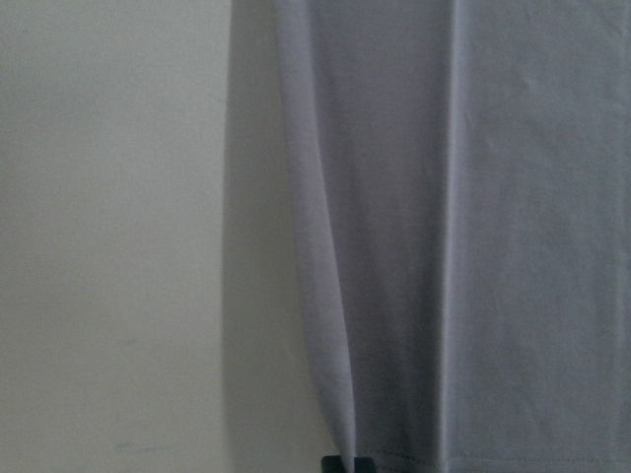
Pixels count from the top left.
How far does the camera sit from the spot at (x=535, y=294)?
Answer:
21.7 centimetres from the camera.
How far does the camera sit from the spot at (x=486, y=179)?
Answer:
21.9 centimetres from the camera.
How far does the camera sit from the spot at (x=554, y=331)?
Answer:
21.6 centimetres from the camera.
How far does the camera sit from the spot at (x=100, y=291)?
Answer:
18.4 centimetres from the camera.
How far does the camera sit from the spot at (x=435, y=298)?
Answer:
20.7 centimetres from the camera.
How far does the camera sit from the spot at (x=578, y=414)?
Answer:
21.3 centimetres from the camera.
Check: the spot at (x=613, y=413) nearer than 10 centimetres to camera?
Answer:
no
